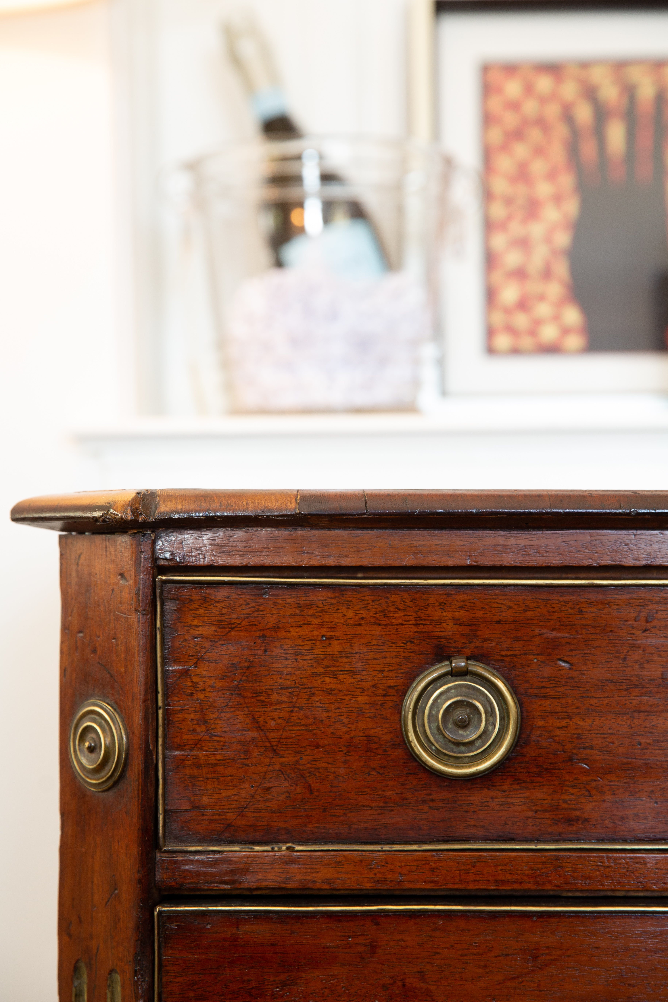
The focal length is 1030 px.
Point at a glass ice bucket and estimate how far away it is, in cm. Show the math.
Location: (322, 269)
Endpoints: (318, 136), (328, 409)
Size in pixels = sqrt((328 - 318)**2 + (409 - 136)**2) = 273 px
Actual size ~ 21.0 cm
Depth = focal length * actual size / size in pixels = 1030 * 21.0 / 273 = 79.2 cm
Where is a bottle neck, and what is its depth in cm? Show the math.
Location: (258, 75)
Endpoints: (235, 17), (283, 133)
Size in pixels = sqrt((283 - 235)**2 + (133 - 17)**2) = 126 px
Actual size ~ 10.4 cm
Depth = focal length * actual size / size in pixels = 1030 * 10.4 / 126 = 85.0 cm
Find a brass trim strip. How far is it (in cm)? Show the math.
Location: (159, 711)
Endpoints: (159, 577), (161, 848)
Size in pixels = sqrt((161 - 159)**2 + (848 - 577)**2) = 271 px
Actual size ~ 14.0 cm
Depth = focal length * actual size / size in pixels = 1030 * 14.0 / 271 = 53.2 cm
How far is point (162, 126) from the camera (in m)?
0.902
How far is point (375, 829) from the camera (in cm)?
53.2
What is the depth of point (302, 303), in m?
0.775
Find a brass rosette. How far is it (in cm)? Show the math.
Location: (461, 719)
Endpoints: (444, 661), (477, 775)
Size in pixels = sqrt((477 - 444)**2 + (775 - 661)**2) = 119 px
Actual size ~ 6.1 cm
Depth = focal length * actual size / size in pixels = 1030 * 6.1 / 119 = 52.8 cm
